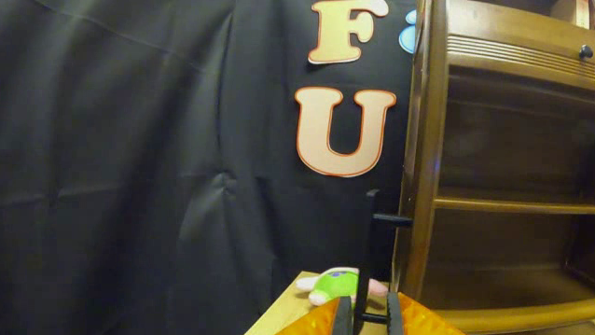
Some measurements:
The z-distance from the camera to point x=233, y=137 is 39.8 inches.
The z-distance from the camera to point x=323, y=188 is 39.7 inches.
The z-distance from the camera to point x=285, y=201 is 41.8 inches.
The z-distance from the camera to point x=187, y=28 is 31.3 inches.
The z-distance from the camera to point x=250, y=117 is 40.9 inches.
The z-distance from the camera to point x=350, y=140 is 36.9 inches.
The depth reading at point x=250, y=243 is 41.4 inches.
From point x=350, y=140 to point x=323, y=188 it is 8.3 inches.
